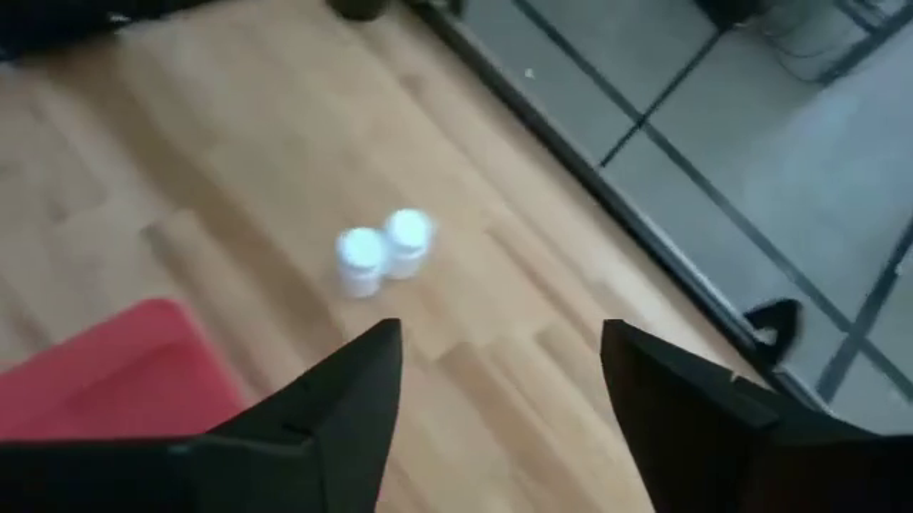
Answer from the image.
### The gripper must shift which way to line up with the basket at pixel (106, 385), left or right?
Left.

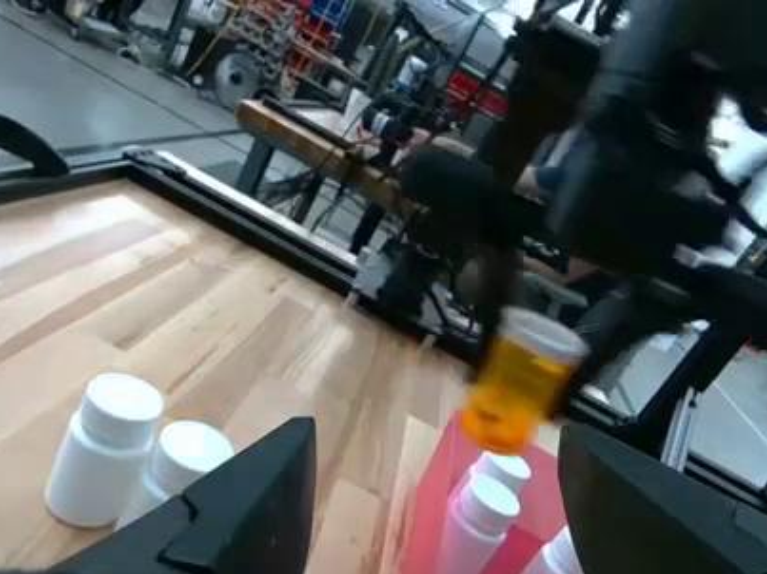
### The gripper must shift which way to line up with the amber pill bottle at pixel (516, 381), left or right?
Right.

